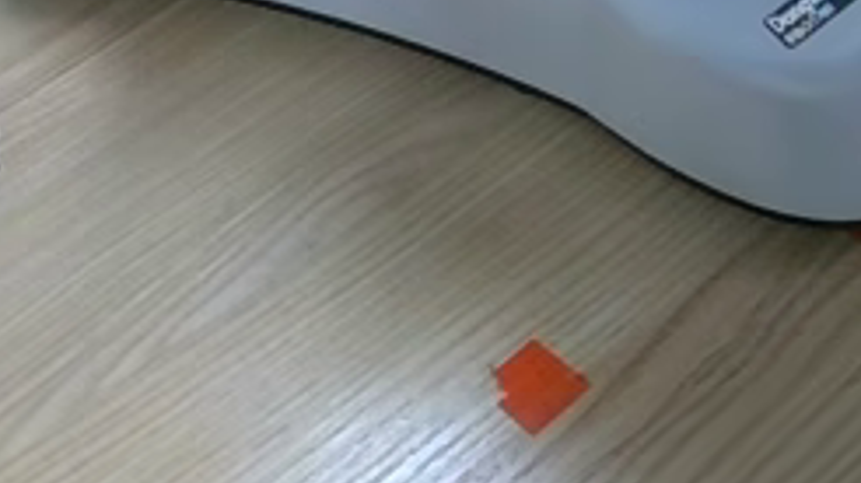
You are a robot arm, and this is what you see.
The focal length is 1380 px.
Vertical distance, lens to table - 0.307 m
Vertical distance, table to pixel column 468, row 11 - 0.037 m
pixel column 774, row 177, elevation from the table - 0.027 m
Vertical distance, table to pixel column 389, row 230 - 0.000 m
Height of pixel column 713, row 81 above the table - 0.049 m
